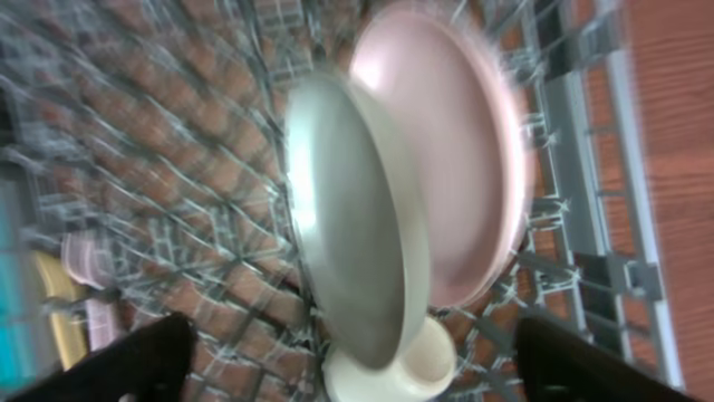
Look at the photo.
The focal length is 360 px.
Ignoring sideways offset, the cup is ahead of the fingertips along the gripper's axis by 10.2 centimetres.
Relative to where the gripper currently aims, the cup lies 4.2 centimetres right and 14.4 centimetres down.
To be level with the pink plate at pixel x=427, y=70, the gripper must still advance 15.4 centimetres.
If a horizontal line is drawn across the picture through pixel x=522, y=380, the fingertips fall above it.
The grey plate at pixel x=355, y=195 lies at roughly 23.9 centimetres from the camera.
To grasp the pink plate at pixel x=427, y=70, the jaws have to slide right.
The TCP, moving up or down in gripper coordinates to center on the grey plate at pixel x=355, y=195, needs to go 2.6 centimetres down.
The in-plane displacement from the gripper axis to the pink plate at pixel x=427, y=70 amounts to 4.3 centimetres right and 5.1 centimetres up.
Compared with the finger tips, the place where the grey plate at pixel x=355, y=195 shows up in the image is higher.
